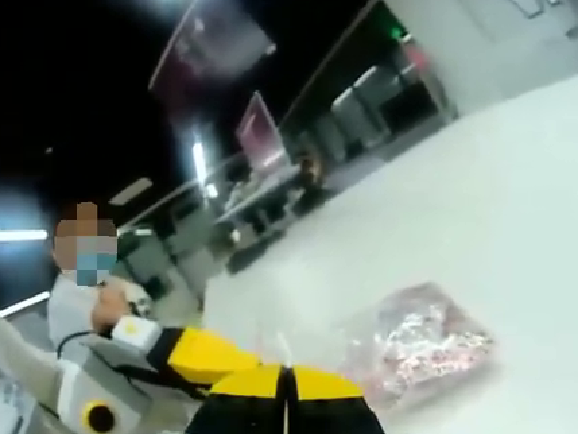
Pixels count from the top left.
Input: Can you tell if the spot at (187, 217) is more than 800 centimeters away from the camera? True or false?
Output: False.
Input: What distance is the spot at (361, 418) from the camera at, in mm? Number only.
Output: 65
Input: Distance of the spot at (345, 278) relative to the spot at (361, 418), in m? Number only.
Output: 0.224
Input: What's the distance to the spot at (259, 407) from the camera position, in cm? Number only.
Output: 7.0
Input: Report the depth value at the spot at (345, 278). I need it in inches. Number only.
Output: 11.3
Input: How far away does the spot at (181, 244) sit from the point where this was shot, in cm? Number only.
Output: 395.7
